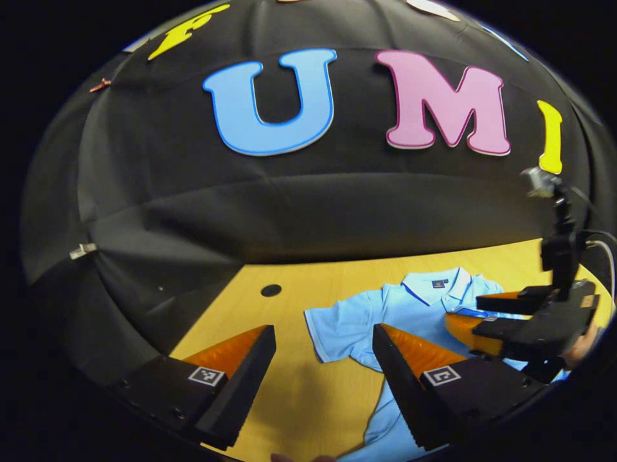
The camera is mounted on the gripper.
Which is at a greater distance from the camera, the spot at pixel (484, 233) or the spread sleeve seen at (341, 330)?
Answer: spot at pixel (484, 233)
In this image, which is closer: the spot at pixel (452, 264) or the shirt seen at (409, 308)?
Answer: shirt seen at (409, 308)
Is the spot at pixel (478, 271) less than 160 mm away from where the picture was taken?
Answer: No.
how far is it the spot at pixel (478, 271) to the shirt seen at (409, 308)
(in millimetres) Roughly is fine. Number only.
Answer: 239
Now find how far the spread sleeve seen at (341, 330) is from the spot at pixel (394, 373). (in millimetres) Roughly is fine. Number only.
Answer: 275
Which object, the spot at pixel (320, 143) or the spot at pixel (394, 373), has more distance to the camera?
Answer: spot at pixel (320, 143)
distance from camera to the spot at pixel (319, 122) (millimetres)? Roughly is fine. Number only.
Answer: 338
Distance between the spot at pixel (320, 143) and the spot at pixel (484, 233) please
(in millimetres) Roughly is fine. Number only.
Answer: 517
